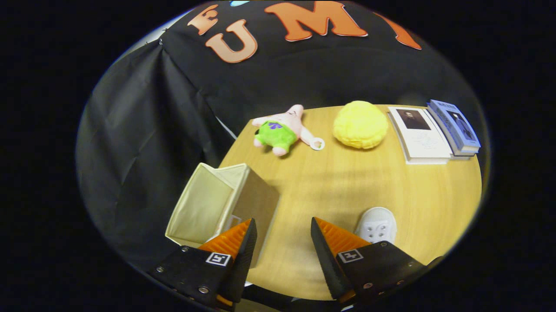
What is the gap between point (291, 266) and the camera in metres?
0.237

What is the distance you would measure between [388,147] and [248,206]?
40.8cm

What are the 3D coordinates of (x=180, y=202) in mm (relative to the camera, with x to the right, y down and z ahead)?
(-256, 118, 277)

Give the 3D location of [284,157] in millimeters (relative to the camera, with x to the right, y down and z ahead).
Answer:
(7, -17, 483)

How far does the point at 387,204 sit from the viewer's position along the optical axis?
246 millimetres

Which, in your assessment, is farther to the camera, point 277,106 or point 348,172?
point 277,106

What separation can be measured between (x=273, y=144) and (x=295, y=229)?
29.0cm

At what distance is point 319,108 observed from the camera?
615mm

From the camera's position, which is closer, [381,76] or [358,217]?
[358,217]

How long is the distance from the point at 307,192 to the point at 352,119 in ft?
0.818

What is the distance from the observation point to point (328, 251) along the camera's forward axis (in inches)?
2.96

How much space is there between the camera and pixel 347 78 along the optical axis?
46.0 centimetres

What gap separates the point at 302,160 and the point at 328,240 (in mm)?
358

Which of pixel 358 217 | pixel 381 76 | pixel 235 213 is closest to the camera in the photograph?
pixel 235 213

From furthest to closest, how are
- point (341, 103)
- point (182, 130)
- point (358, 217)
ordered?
point (182, 130) > point (341, 103) > point (358, 217)

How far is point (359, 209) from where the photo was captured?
0.273 m

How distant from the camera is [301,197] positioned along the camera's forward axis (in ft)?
1.173

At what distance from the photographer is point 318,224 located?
0.391 ft

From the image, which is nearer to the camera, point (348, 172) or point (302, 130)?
point (348, 172)

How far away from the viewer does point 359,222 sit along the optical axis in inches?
9.95

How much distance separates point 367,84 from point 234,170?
632mm

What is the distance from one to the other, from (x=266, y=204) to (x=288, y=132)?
0.833 feet

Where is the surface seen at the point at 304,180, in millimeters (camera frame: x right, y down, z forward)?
(61, 61, 388)
